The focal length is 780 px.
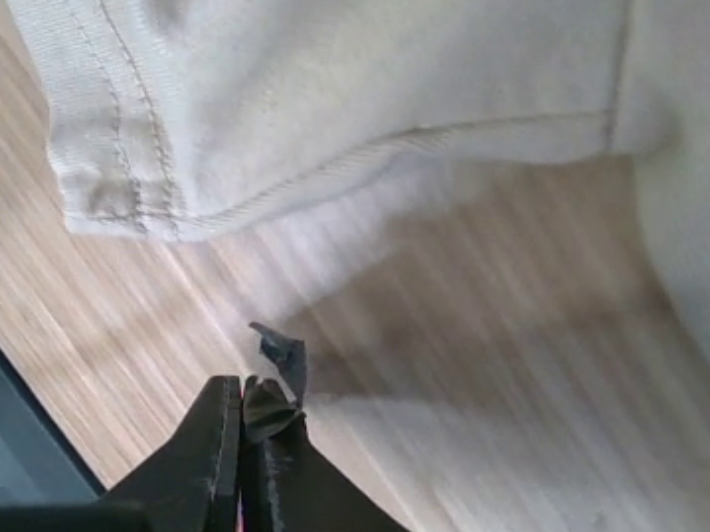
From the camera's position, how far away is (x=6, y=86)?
0.150m

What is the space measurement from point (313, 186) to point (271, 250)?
0.027 metres

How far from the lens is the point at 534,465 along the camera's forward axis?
12.4 centimetres

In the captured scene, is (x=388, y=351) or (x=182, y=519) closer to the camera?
(x=182, y=519)

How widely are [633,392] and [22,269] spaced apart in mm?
145

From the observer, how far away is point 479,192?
10.4cm

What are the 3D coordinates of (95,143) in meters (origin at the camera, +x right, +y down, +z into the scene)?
(-0.042, -0.020, 0.123)

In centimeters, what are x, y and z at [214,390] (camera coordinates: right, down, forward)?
(-2.4, 2.1, 12.8)

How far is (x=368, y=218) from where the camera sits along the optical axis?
117 millimetres

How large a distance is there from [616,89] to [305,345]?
0.075 meters

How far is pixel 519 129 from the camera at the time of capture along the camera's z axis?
0.089 metres

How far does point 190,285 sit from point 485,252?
6.6 cm

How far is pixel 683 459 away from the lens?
109 millimetres

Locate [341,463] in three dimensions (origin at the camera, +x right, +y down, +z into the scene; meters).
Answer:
(-0.003, 0.039, 0.153)

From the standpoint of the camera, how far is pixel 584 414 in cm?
11.4

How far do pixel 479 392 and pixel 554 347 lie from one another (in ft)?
0.056

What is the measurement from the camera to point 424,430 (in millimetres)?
134

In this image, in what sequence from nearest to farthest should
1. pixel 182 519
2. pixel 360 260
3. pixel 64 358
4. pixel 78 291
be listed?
pixel 182 519
pixel 360 260
pixel 78 291
pixel 64 358

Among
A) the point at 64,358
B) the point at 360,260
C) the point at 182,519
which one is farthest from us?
the point at 64,358

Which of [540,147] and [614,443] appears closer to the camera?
[540,147]

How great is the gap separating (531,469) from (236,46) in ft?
0.257

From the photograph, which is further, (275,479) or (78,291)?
(78,291)

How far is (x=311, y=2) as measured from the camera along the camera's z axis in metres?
0.094
